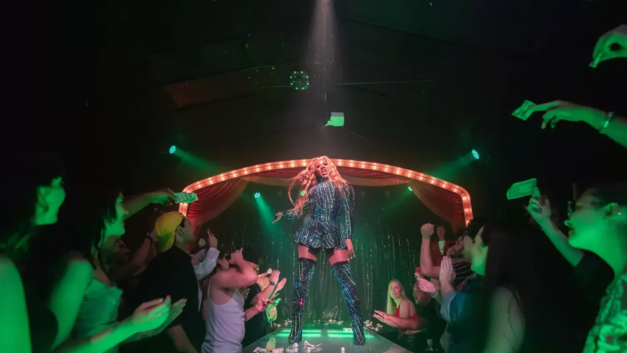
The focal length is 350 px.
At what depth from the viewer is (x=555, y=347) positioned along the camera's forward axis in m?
1.44

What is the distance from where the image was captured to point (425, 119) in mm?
4018

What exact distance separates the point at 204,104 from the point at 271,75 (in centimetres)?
81

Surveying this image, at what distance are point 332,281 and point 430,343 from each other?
386 cm

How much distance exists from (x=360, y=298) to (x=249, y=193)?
2994 mm

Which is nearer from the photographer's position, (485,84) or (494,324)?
(494,324)

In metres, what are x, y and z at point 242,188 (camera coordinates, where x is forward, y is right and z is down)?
(5.22, -1.05, 0.18)

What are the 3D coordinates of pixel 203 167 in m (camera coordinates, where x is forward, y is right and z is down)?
(4.49, -1.40, -0.11)

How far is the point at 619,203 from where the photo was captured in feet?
3.97

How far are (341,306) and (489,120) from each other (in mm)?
4832

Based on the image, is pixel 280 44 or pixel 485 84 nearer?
pixel 485 84

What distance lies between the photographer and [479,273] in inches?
84.5

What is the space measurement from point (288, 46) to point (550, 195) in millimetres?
2692

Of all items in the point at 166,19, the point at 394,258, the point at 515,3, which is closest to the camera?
the point at 515,3

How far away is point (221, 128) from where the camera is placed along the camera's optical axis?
4.32 meters

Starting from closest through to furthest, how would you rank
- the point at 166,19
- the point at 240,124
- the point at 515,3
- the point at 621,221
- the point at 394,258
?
the point at 621,221, the point at 515,3, the point at 166,19, the point at 240,124, the point at 394,258

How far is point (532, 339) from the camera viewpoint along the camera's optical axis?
1.56 metres

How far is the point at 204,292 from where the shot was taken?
2.87 m

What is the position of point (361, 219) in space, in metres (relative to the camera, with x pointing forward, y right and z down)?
(6.16, 0.85, 0.76)

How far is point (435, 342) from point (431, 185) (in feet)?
8.29

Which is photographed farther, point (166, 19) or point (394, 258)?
point (394, 258)

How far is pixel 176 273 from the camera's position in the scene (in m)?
2.27

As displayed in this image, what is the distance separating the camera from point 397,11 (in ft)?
10.1
